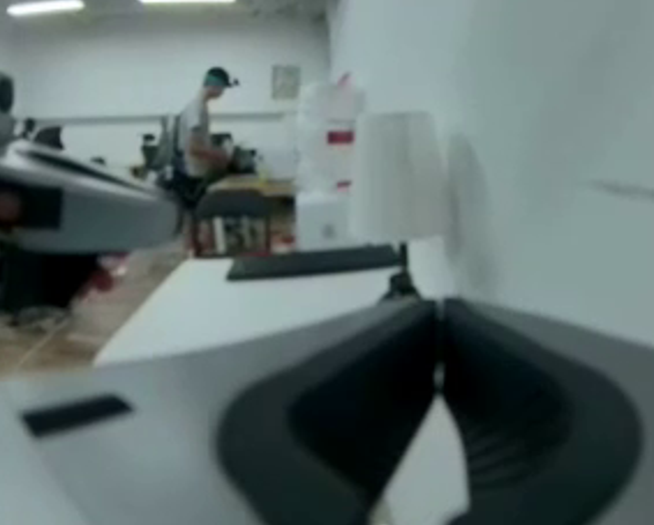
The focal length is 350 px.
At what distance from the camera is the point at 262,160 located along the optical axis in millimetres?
2699

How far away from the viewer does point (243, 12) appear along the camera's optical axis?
4709 millimetres

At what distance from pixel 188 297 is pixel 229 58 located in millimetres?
5347

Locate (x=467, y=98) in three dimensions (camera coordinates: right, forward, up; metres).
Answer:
(0.181, 0.396, 0.212)

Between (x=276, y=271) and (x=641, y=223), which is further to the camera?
(x=276, y=271)

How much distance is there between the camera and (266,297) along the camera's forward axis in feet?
2.785

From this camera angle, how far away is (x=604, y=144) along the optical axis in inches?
7.21

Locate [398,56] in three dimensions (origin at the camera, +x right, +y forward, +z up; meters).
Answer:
(0.153, 0.728, 0.490)

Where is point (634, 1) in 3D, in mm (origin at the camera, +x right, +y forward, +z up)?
(186, 115, 152)

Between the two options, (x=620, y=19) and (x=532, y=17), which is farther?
(x=532, y=17)

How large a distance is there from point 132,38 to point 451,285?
6475 millimetres

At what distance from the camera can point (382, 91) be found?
0.967 meters

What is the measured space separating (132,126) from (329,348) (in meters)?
6.472

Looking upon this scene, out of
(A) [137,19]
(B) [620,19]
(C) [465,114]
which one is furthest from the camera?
(A) [137,19]

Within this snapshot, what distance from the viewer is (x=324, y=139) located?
4.584 feet

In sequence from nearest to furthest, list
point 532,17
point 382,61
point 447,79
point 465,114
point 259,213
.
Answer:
point 532,17 → point 465,114 → point 447,79 → point 382,61 → point 259,213

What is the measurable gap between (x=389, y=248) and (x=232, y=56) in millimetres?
5310

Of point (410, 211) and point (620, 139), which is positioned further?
point (410, 211)

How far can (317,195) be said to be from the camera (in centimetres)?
149.5

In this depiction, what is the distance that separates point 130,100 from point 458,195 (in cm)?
627.1

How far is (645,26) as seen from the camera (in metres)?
0.115

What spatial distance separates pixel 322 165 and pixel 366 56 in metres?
0.494

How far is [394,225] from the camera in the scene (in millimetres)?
456
